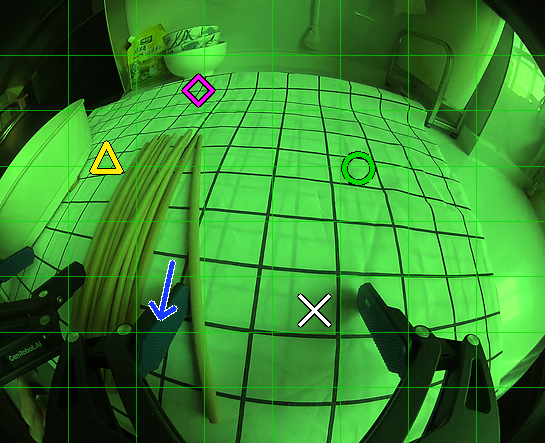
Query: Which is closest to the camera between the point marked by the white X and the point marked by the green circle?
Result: the point marked by the white X
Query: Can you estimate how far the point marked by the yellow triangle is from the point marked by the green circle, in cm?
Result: approx. 29.7 cm
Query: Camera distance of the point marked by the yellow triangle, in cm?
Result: approx. 19.3 cm
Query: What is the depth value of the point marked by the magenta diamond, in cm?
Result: approx. 26.8 cm
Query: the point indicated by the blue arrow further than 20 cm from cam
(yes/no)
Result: no
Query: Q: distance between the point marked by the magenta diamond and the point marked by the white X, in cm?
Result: approx. 34.8 cm
